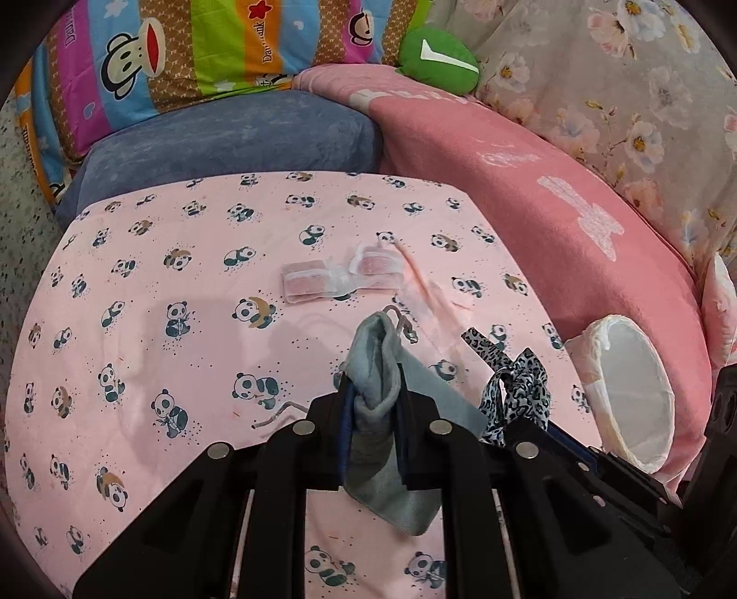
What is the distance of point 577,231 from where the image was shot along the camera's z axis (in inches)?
14.76

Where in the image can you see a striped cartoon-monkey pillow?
[161,60]

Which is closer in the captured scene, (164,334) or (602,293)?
(164,334)

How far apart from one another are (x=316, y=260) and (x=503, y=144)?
0.562 meters

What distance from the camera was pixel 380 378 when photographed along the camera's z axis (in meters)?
0.105

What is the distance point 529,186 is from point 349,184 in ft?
1.034

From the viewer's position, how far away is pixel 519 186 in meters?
0.420

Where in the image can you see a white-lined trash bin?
[631, 392]

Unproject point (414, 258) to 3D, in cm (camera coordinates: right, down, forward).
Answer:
(4.2, -4.7, 30.1)

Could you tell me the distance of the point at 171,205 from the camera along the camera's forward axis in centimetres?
28.2

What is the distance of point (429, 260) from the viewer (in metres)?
0.304

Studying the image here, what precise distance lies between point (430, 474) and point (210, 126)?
2.314 feet

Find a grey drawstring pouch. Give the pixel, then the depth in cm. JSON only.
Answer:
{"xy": [376, 363], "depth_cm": 10.8}

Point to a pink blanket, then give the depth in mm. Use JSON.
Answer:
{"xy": [552, 194], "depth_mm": 423}

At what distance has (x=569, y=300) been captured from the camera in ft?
1.342

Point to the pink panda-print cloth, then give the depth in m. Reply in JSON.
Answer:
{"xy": [161, 276], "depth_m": 0.221}

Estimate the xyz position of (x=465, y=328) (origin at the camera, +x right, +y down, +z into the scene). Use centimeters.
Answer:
(8.6, 2.5, 25.9)

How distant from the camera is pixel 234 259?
250 millimetres

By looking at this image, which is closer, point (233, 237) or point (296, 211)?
point (233, 237)

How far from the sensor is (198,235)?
26.0cm

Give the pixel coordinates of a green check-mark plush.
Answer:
(438, 55)

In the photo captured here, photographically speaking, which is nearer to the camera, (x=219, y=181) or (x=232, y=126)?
(x=219, y=181)

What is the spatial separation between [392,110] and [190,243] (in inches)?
21.44
